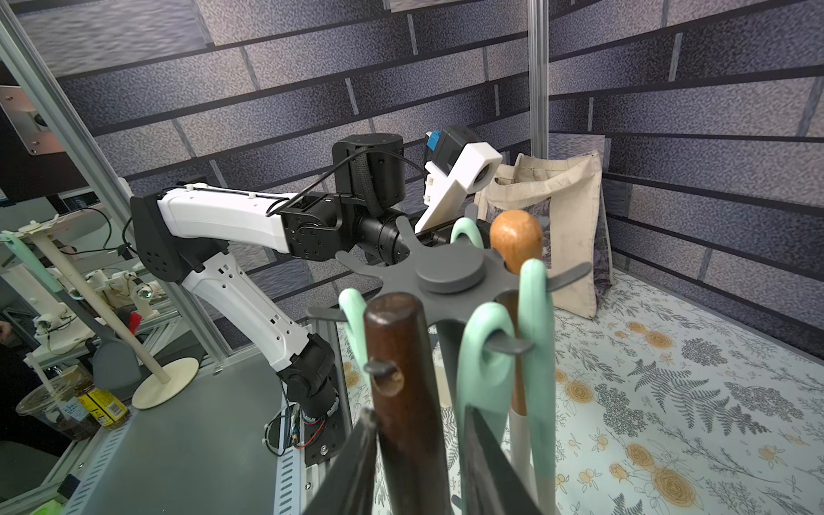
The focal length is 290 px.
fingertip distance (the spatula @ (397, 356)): 3.1 cm
